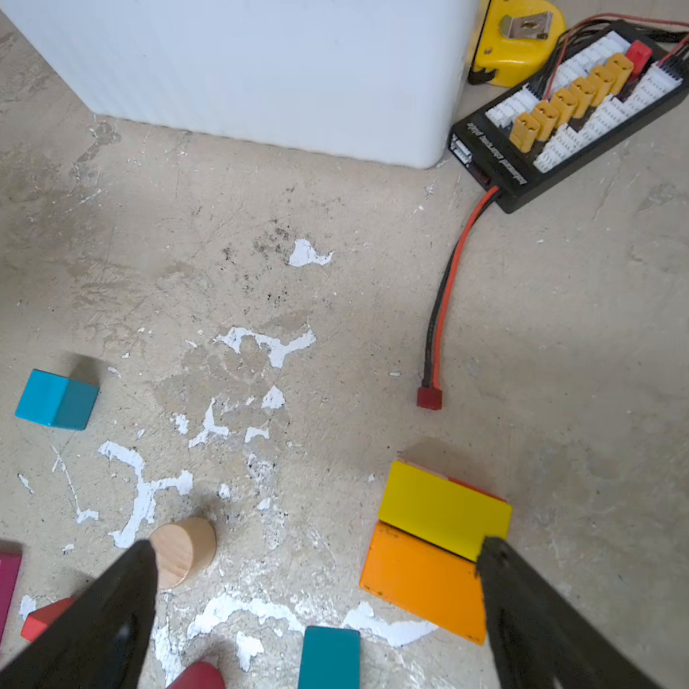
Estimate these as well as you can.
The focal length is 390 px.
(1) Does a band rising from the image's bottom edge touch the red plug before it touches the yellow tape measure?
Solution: Yes.
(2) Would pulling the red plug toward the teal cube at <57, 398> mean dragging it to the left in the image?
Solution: Yes.
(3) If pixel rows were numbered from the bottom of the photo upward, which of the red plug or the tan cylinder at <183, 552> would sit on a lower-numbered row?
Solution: The tan cylinder.
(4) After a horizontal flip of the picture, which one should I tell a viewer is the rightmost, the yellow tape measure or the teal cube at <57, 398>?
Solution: The teal cube.
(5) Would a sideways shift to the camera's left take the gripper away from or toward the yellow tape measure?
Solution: Away from.
